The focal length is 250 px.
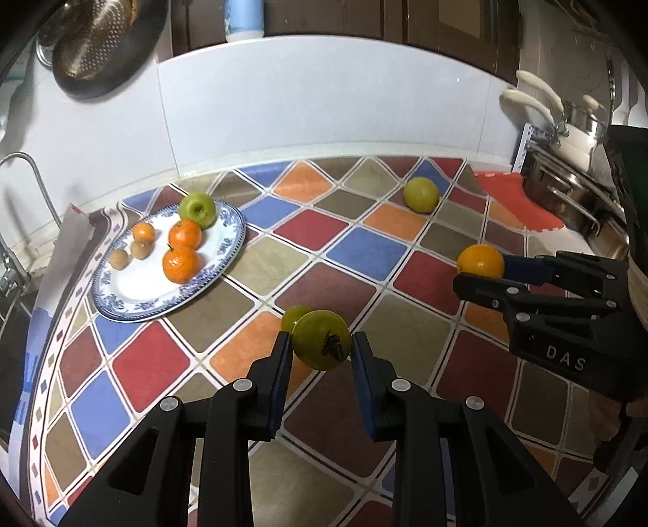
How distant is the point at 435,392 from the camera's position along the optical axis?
0.153m

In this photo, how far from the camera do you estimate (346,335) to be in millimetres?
113

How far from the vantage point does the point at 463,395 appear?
14.8cm

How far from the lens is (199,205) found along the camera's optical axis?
10.63 inches

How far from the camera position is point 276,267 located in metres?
0.247

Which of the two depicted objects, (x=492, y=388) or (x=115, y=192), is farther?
(x=115, y=192)

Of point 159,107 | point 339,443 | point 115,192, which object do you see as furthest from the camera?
point 115,192

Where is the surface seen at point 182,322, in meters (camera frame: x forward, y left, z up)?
(0.198, 0.126, -0.043)

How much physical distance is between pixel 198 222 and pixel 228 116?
0.577 feet

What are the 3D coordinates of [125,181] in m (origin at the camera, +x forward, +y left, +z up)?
(0.310, 0.341, 0.164)

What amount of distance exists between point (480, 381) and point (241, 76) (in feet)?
1.482

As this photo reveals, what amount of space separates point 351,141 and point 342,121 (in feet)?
0.133

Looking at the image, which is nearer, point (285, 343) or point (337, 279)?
point (285, 343)

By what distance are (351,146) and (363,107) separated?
2.83 inches

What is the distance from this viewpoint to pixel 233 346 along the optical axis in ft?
0.602

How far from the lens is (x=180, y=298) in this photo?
20.0 centimetres

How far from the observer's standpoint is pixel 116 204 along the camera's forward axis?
30.4 centimetres
